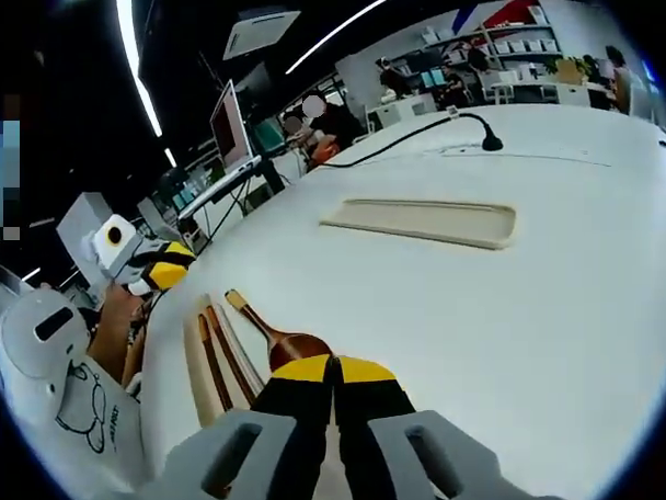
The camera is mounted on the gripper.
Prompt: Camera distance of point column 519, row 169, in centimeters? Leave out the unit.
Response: 20.4

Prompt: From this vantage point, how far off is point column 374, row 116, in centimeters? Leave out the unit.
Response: 308.0

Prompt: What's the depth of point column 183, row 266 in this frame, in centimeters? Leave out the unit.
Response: 21.3

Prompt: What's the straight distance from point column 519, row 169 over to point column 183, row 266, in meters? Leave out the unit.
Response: 0.414

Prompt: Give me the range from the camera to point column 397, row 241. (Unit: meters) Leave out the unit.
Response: 0.208

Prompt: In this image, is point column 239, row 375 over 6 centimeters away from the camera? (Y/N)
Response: Y

